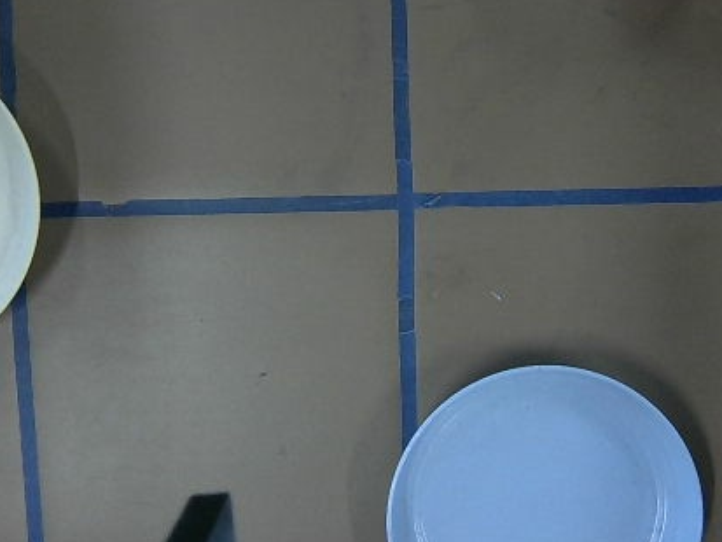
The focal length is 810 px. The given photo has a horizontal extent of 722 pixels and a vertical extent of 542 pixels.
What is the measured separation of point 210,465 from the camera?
547 mm

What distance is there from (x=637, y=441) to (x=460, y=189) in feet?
0.655

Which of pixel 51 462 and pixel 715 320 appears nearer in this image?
pixel 715 320

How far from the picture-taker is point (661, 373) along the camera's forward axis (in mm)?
521

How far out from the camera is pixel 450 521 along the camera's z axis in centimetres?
54.1

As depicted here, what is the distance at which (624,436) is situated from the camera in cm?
52.3

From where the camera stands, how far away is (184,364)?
1.760 feet

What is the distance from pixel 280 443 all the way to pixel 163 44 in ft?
0.870

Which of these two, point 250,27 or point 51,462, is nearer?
point 250,27

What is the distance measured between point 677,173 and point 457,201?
14.2 cm

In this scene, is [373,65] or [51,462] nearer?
[373,65]

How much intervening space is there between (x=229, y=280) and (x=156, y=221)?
0.194 feet

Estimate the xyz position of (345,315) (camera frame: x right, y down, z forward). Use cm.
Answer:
(-1.0, 2.8, 52.6)

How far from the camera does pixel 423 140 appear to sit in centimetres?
50.5

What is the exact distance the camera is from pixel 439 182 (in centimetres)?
50.8

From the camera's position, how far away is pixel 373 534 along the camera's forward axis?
1.803 feet

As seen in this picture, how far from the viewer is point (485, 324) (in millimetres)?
523

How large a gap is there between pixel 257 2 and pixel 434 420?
11.19 inches

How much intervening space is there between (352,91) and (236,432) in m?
0.233

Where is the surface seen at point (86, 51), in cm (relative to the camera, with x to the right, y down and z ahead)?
(-17.0, -13.6, 50.6)

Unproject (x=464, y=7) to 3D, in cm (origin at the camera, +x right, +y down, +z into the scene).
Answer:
(6.4, -16.3, 48.9)
